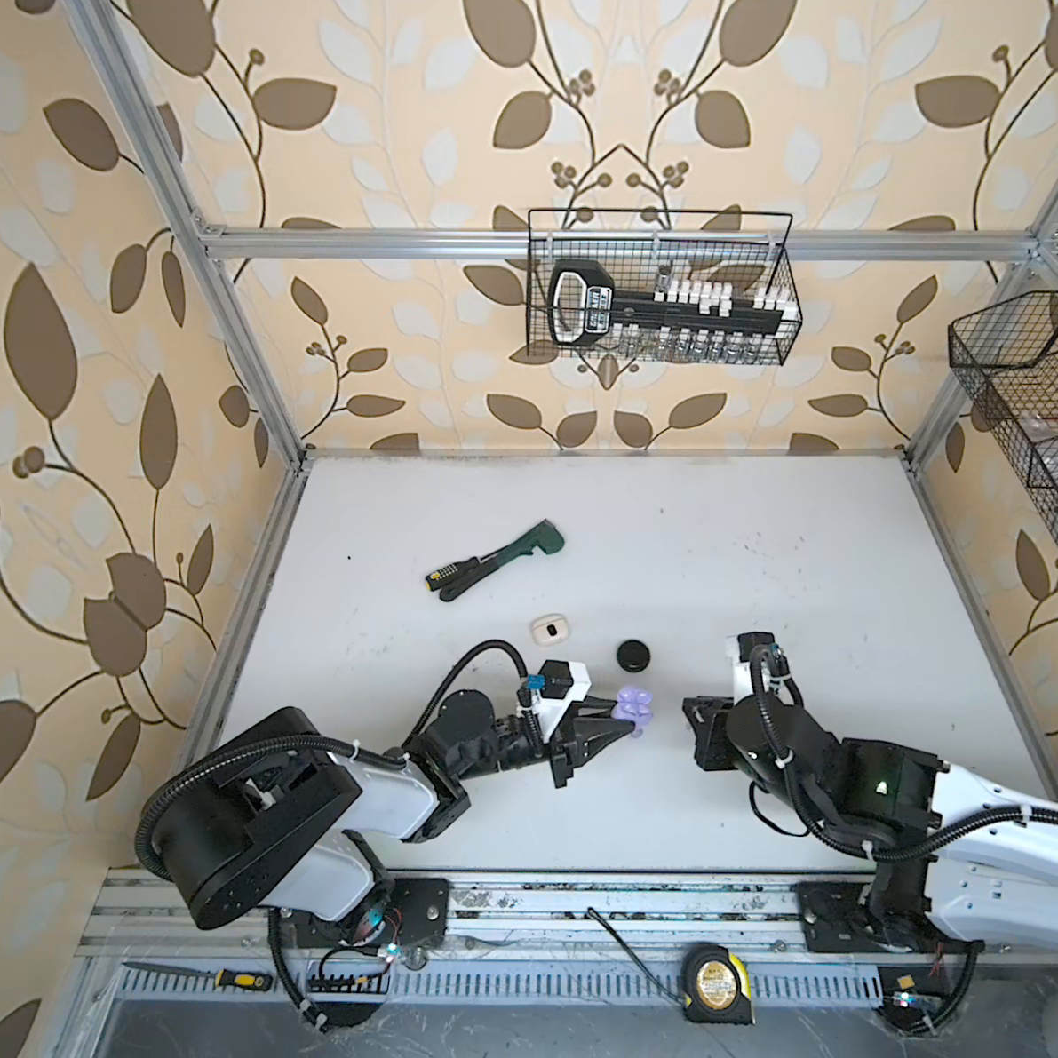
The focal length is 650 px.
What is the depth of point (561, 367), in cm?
112.5
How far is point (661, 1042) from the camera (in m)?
0.682
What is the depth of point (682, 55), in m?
0.772
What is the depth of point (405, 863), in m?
0.794
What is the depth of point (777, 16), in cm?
74.7
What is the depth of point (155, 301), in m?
0.889
